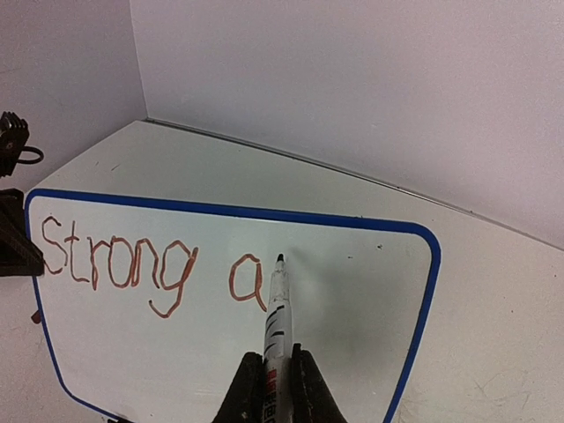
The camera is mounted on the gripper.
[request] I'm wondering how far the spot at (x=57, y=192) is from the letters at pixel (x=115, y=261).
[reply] They're about 0.068 metres apart.
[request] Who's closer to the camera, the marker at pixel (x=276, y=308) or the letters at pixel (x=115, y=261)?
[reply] The marker is in front.
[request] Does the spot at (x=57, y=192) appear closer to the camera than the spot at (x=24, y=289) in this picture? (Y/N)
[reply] Y
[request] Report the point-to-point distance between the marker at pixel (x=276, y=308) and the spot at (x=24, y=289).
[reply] Approximately 0.440 metres.
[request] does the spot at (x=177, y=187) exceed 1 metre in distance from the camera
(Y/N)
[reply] N
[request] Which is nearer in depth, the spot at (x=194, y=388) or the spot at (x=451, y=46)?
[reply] Should be the spot at (x=194, y=388).
